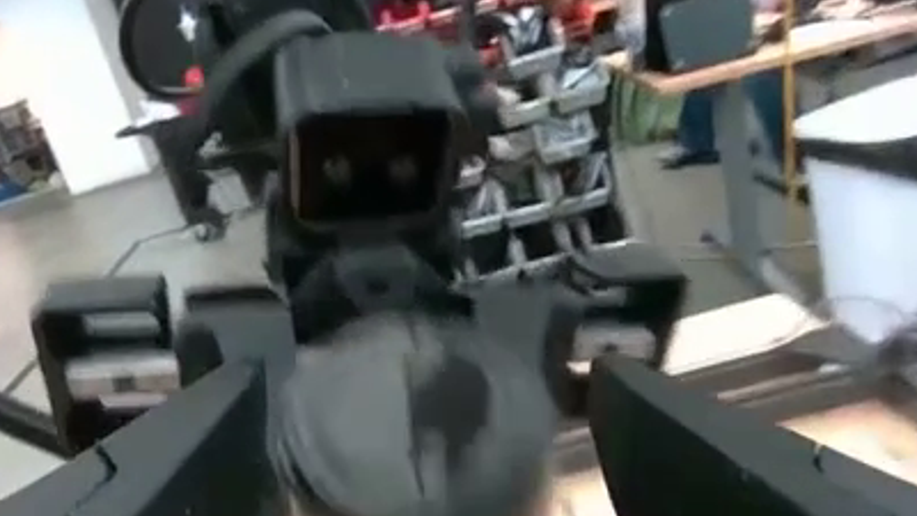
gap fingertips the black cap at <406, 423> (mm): 10
